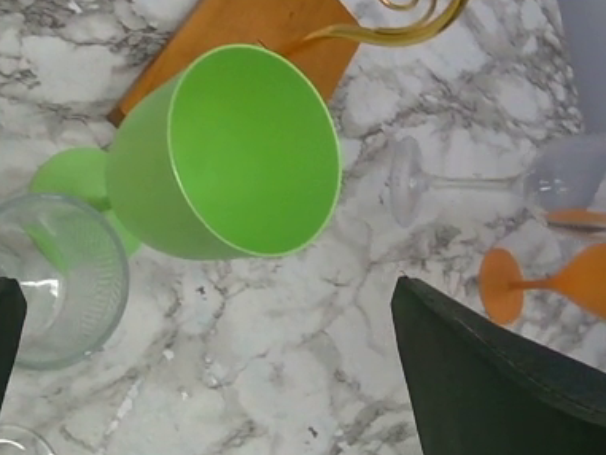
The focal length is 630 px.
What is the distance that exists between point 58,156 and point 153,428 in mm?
172

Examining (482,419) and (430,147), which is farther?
(430,147)

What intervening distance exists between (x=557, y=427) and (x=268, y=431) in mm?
371

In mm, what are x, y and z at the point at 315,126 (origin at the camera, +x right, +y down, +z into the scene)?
(5, -43, 268)

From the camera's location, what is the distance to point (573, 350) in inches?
28.11

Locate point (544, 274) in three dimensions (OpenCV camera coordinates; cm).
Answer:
(25.5, 5.0, 69.4)

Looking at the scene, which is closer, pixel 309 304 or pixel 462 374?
pixel 462 374

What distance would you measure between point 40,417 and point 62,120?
0.556 feet

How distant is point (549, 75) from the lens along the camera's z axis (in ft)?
2.50

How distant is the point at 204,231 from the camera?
0.22m

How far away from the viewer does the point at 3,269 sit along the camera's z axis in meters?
0.32

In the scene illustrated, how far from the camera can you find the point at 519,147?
0.69 meters

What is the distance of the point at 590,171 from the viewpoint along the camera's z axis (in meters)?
0.42

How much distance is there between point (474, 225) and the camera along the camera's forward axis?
2.030ft

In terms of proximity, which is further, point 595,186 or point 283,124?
point 595,186

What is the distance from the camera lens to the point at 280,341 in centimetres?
44.5

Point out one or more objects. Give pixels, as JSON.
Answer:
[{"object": "green glass", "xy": [231, 150]}]

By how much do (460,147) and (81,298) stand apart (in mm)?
450
